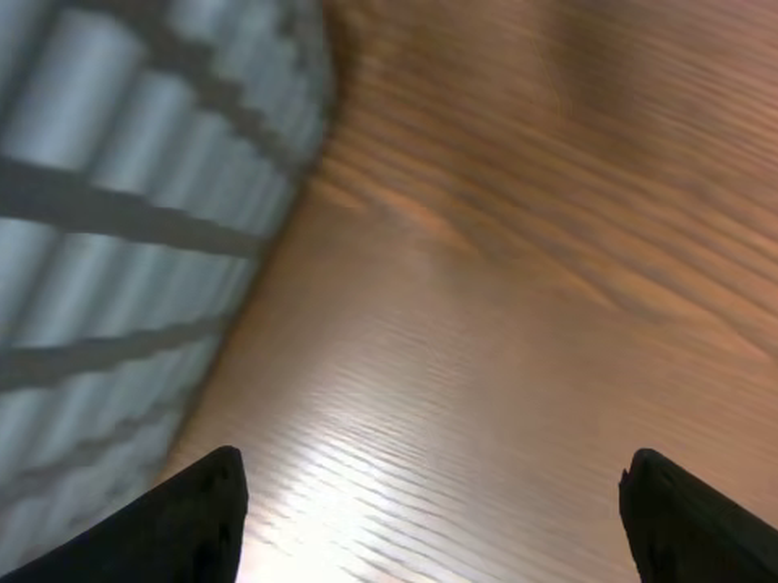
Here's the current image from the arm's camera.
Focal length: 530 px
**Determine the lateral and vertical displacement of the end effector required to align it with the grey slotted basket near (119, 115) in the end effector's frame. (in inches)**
left: 2.3 inches / up: 2.3 inches

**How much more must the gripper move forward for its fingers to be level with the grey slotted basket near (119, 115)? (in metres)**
0.034 metres

